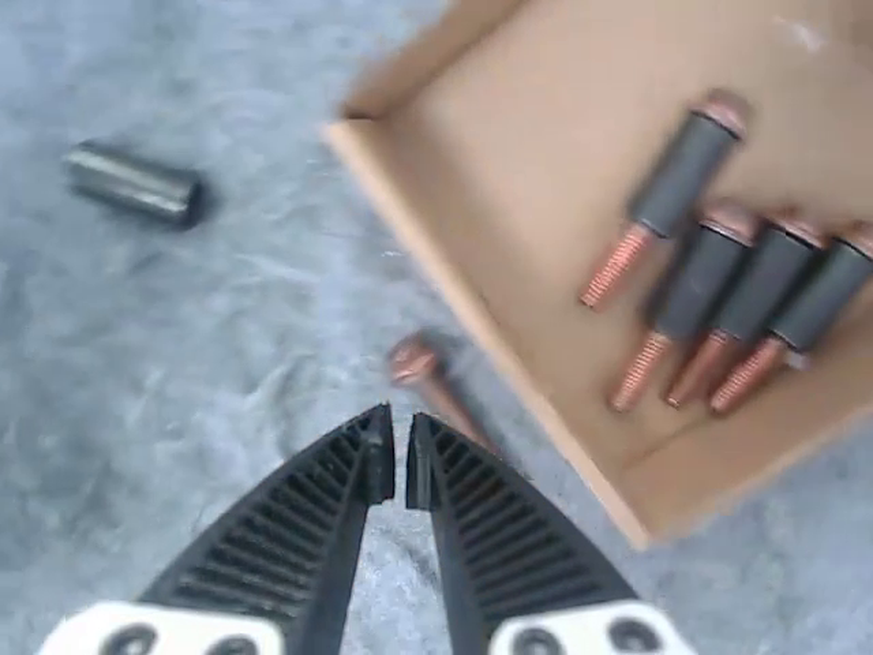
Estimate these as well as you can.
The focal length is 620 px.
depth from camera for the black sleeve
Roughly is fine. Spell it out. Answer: twenty centimetres
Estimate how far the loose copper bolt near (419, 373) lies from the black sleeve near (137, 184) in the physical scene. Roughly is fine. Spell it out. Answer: eleven centimetres
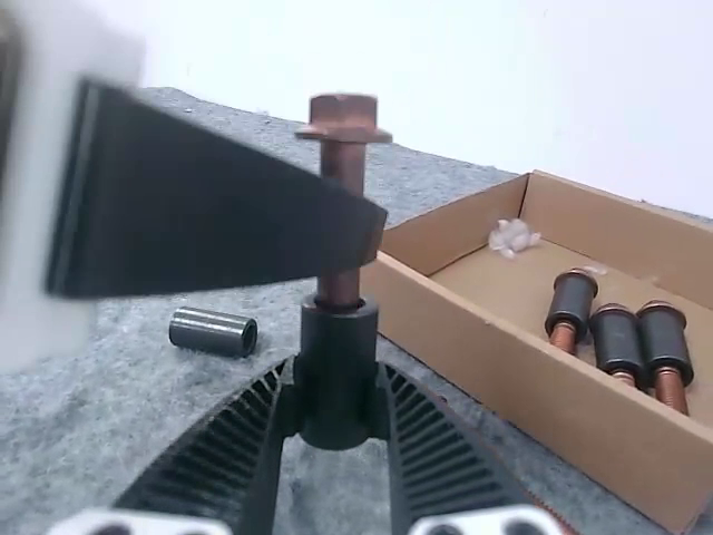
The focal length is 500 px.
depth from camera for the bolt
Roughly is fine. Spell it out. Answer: nine centimetres
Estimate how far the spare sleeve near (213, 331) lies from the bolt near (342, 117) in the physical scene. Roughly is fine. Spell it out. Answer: fourteen centimetres
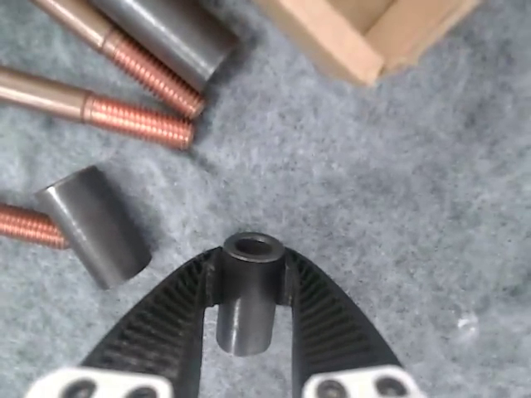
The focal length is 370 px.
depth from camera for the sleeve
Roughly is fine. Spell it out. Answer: eleven centimetres
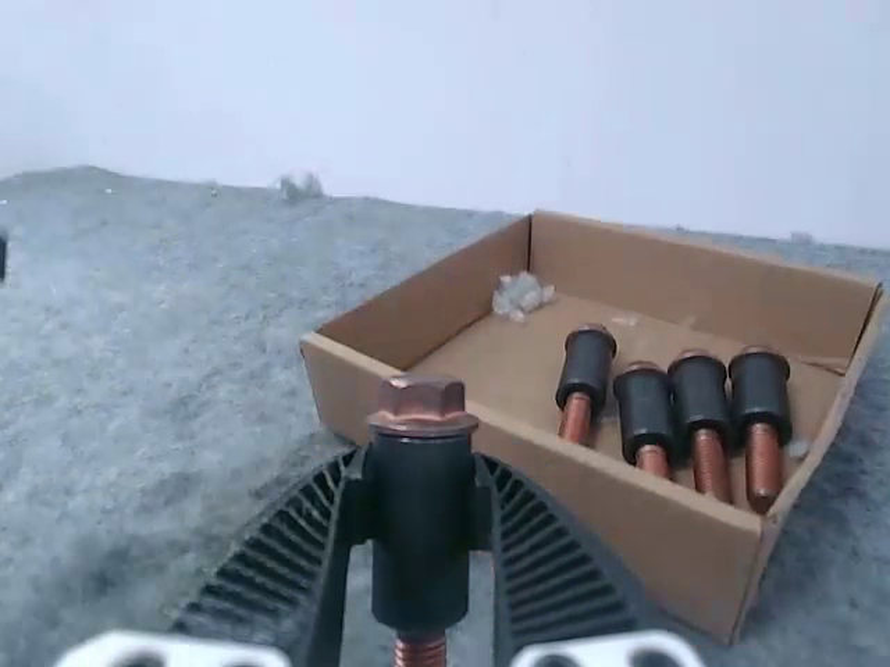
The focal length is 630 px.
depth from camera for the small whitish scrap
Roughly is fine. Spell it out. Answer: twenty-nine centimetres
